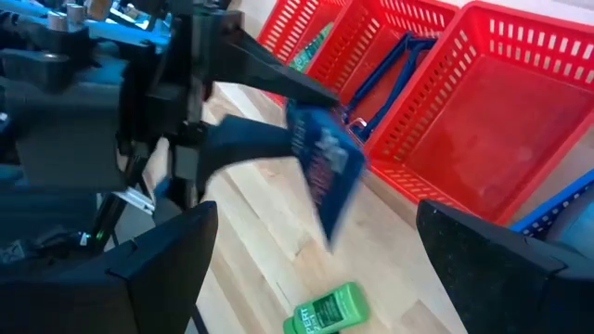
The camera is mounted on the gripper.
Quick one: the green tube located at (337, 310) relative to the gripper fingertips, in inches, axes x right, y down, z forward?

(1.2, 4.8, 7.1)

